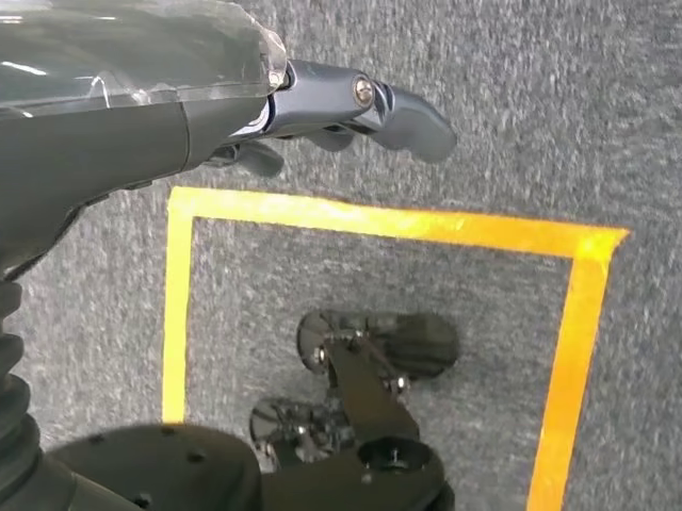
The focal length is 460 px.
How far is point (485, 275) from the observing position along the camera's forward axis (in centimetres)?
36.0

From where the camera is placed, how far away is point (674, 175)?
12.51 inches

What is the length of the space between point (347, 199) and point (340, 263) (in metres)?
0.05

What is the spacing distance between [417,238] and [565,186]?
115 millimetres

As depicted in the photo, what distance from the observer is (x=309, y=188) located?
39.6 cm

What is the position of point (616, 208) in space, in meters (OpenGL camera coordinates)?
(0.197, 0.034, -0.330)

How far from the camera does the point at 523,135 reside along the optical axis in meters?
0.34

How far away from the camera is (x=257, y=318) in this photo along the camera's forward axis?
420mm

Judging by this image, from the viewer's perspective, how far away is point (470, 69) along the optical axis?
35.2cm

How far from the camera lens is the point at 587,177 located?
33.4 centimetres

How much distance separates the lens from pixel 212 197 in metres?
0.42

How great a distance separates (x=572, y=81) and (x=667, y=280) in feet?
0.51

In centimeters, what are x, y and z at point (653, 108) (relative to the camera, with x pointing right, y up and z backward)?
(21.6, 10.2, -31.8)

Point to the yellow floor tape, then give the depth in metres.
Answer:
[385,225], 0.380 metres

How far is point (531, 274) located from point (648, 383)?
0.11m
